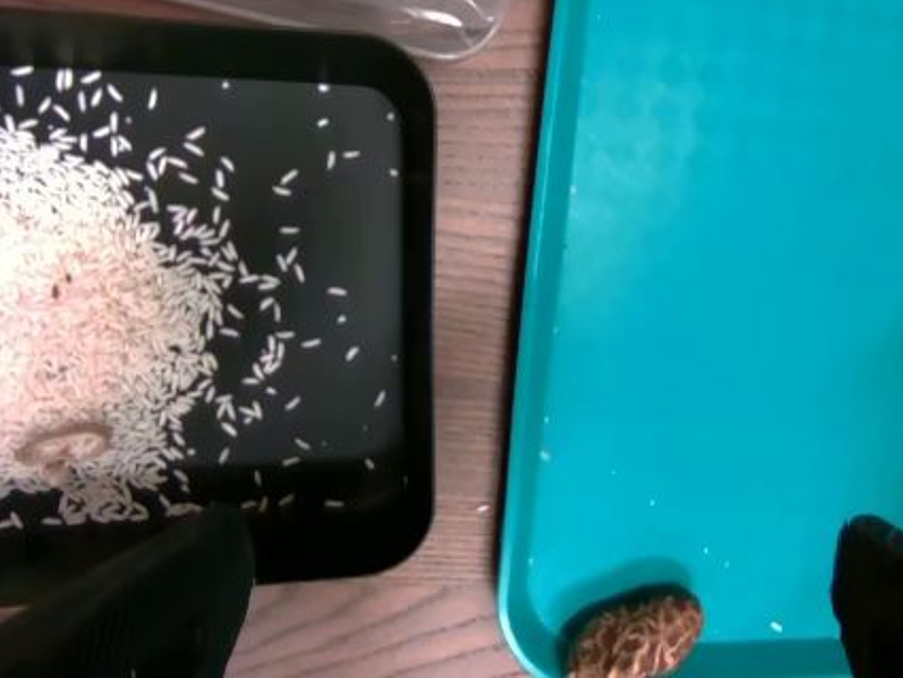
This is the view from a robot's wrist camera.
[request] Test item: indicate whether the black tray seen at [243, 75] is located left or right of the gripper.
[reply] left
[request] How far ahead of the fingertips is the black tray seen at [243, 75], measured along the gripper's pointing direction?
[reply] 18.6 cm
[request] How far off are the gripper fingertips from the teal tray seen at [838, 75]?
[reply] 27.8 cm
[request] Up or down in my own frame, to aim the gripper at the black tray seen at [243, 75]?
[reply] up
